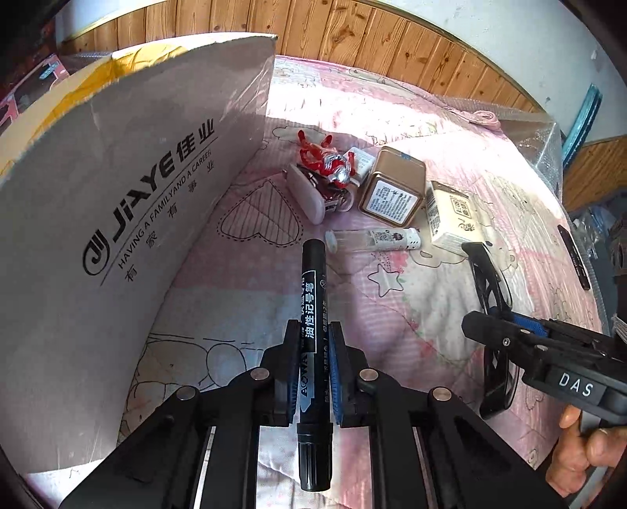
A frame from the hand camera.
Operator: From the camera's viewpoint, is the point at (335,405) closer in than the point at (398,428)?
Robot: no
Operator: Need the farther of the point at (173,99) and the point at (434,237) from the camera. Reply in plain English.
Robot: The point at (434,237), I'd say.
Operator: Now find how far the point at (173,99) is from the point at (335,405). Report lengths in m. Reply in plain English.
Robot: 0.138 m or so.
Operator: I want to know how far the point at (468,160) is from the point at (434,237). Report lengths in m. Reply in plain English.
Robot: About 0.268 m apart.
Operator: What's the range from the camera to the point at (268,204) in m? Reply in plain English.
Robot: Depth: 0.188 m.
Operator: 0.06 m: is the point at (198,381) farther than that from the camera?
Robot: yes
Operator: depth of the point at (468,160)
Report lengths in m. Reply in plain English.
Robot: Roughly 0.335 m.
